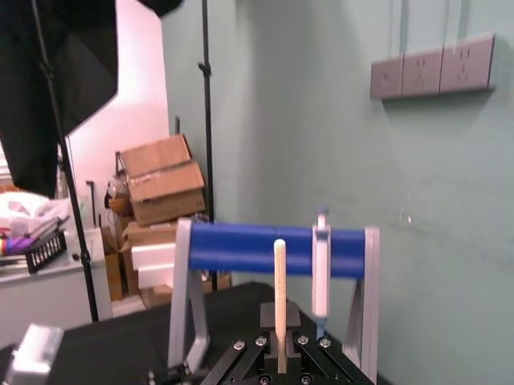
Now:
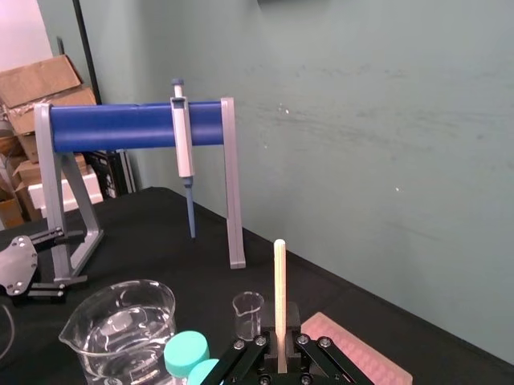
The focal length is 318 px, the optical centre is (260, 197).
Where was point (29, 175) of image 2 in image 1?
[135, 237]
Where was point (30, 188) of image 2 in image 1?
[133, 249]
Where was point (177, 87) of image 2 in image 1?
[320, 216]
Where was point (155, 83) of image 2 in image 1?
[260, 166]
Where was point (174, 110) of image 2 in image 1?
[317, 242]
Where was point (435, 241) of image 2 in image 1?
out of view
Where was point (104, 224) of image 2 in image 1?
[210, 327]
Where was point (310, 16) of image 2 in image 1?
[449, 127]
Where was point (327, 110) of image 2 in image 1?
[464, 227]
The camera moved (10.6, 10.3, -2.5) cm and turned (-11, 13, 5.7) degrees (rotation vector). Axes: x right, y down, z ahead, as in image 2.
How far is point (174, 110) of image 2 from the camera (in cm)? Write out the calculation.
In image 1: (317, 242)
Lens distortion: small
With the camera's turn undone = (317, 242) rotated by (11, -13, -5.7) degrees = (245, 178)
Shift in x = 245 − 174 = 71 px
Pixels from centre = 245 − 260 = -15 px
Depth = (focal length × move right − pixels from centre × move ahead) / shift = (318 × 10.6 − (-15) × (-2.5)) / 71 = (3370.8 − 37.5) / 71 = 3333.3 / 71 = 46.9 cm
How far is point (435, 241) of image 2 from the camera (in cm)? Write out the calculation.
In image 1: out of view, so can't triangulate
Depth by eye ≈ 66.1 cm
